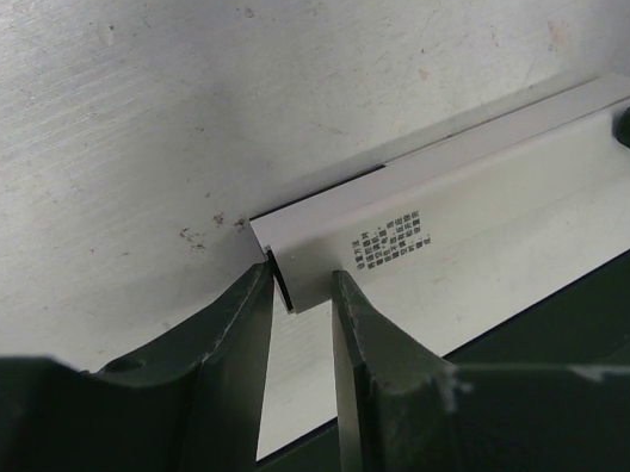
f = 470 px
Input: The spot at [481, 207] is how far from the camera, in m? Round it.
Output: roughly 0.15 meters
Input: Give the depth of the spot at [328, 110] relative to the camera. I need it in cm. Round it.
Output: roughly 15 centimeters
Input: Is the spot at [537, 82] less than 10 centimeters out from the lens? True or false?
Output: false
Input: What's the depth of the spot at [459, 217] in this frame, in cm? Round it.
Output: roughly 15 centimeters
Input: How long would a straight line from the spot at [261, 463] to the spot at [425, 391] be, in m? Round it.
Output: roughly 0.21 meters
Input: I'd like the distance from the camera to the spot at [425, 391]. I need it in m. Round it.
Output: roughly 0.04 meters
